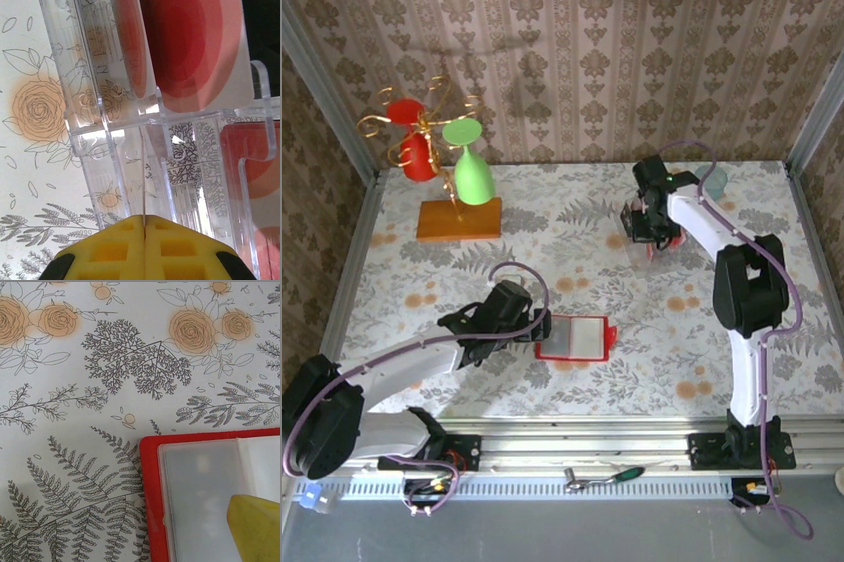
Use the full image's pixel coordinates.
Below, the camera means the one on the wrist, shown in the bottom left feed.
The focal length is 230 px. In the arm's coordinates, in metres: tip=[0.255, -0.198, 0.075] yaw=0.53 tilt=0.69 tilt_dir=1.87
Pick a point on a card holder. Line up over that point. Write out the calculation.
Card holder: at (150, 506)
Where the gripper would land: (95, 496)
Gap right in the image ≈ 0.034 m
Gap up in the image ≈ -0.006 m
Image right, in the arm's axes = (cos(yaw), sin(yaw)) = (cos(0.53), sin(0.53)) = (0.863, 0.506)
Image up, in the arm's axes = (-sin(yaw), cos(yaw)) = (-0.506, 0.863)
Move = gap right * image right + gap up * image up = 0.034 * (0.863, 0.506) + (-0.006) * (-0.506, 0.863) = (0.032, 0.012) m
New position = tip + move = (0.255, -0.198) + (0.032, 0.012) = (0.287, -0.186) m
Distance to move = sqrt(0.032^2 + 0.012^2) = 0.034 m
Lined up before moving (within 0.02 m)? 0.034 >= 0.02, so no
